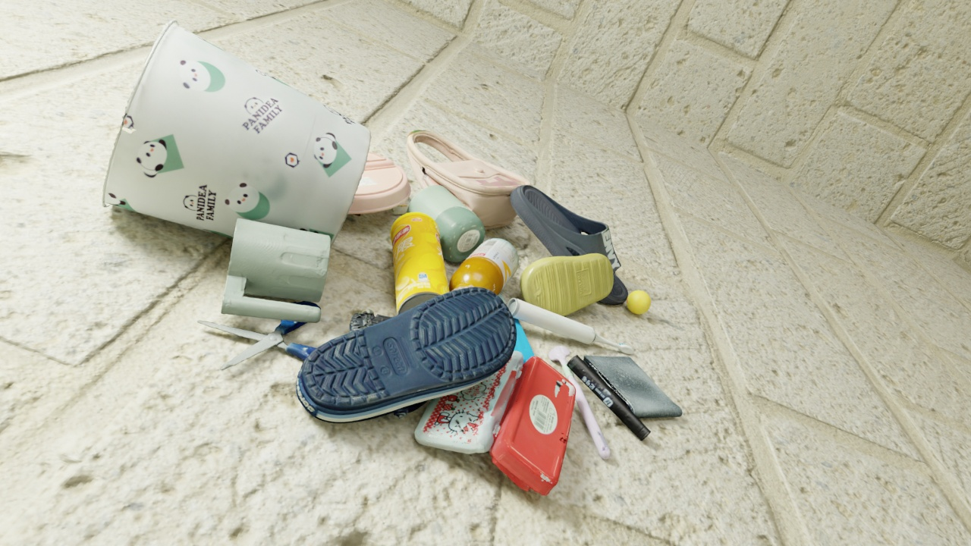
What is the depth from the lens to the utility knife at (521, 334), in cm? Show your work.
Edge pixels: (499, 295), (528, 359)
Physical size across the line of sight ≈ 9.6 cm
Apparent size = √((528 − 499)² + (359 − 295)²) = 70 px
Focal length ≈ 700 px
Depth = focal length × physical size ÷ apparent size = 700 × 9.6 ÷ 70 = 96.0 cm
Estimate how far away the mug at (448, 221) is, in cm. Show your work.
Edge pixels: (420, 189), (469, 255)
Physical size across the line of sight ≈ 12.8 cm
Apparent size = √((469 − 420)² + (255 − 189)²) = 82 px
Depth = focal length × physical size ÷ apparent size = 700 × 12.8 ÷ 82 = 109.3 cm
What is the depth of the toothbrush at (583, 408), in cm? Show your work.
Edge pixels: (552, 347), (610, 457)
Physical size across the line of sight ≈ 15.4 cm
Apparent size = √((610 − 552)² + (457 − 347)²) = 124 px
Depth = focal length × physical size ÷ apparent size = 700 × 15.4 ÷ 124 = 86.9 cm
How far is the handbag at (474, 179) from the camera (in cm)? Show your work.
Edge pixels: (408, 156), (513, 209)
Physical size across the line of sight ≈ 21.0 cm
Apparent size = √((513 − 408)² + (209 − 156)²) = 118 px
Depth = focal length × physical size ÷ apparent size = 700 × 21.0 ÷ 118 = 124.6 cm
